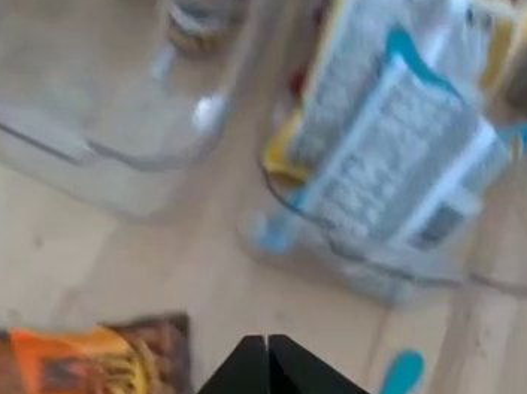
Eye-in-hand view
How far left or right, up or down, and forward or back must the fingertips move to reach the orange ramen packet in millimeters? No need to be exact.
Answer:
92 mm left / 98 mm down / 130 mm forward
